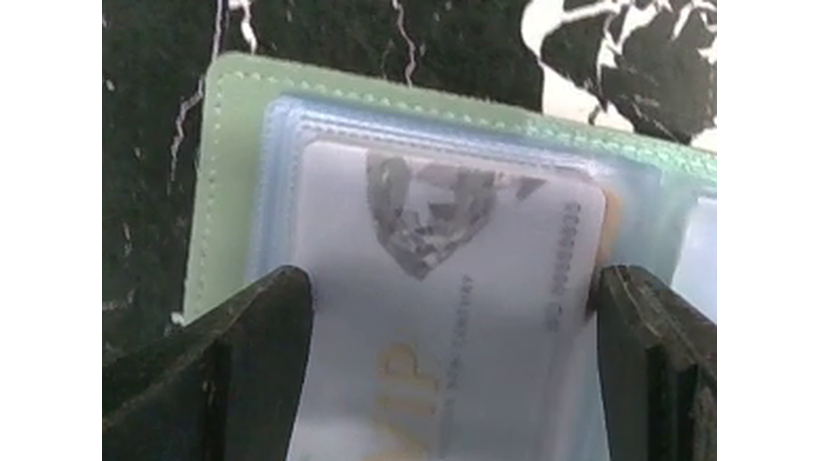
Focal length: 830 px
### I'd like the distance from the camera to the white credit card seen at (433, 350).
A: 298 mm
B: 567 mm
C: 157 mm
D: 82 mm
C

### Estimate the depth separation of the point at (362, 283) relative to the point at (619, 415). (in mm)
27 mm.

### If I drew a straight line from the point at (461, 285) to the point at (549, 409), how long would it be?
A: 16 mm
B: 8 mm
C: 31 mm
C

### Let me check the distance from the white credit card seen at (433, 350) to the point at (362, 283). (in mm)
19 mm.

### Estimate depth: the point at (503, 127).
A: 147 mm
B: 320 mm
A

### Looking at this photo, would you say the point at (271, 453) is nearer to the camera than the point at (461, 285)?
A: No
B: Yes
B

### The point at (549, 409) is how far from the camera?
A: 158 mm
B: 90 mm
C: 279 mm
A

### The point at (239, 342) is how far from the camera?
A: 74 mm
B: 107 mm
B

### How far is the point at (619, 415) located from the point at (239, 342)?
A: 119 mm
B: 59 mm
B

